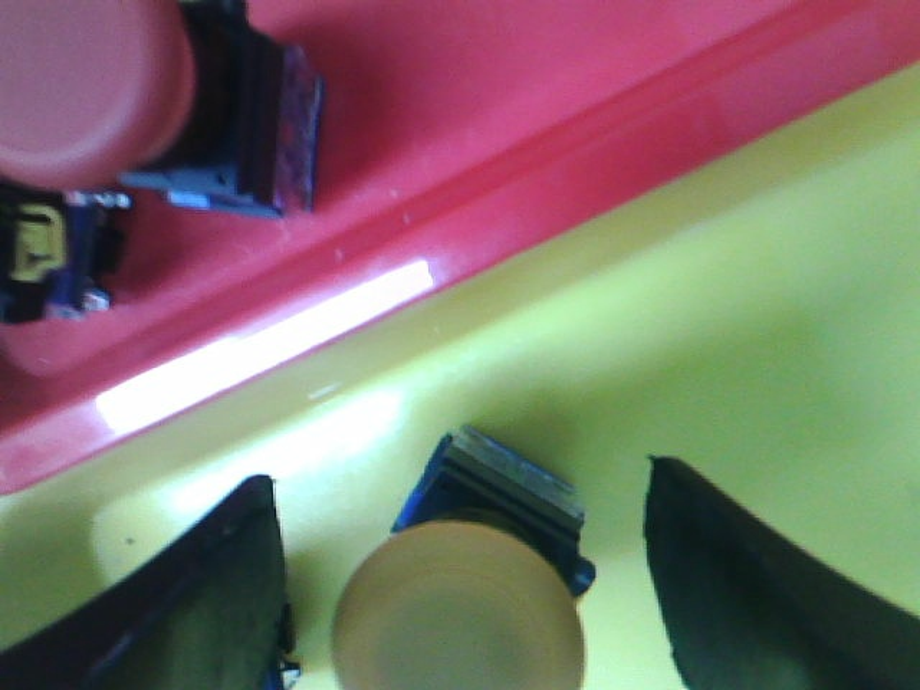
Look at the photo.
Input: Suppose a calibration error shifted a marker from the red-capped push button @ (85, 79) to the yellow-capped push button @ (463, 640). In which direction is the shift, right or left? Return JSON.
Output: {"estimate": "right"}
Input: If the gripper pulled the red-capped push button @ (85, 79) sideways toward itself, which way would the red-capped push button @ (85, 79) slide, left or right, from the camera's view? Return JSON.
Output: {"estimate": "right"}
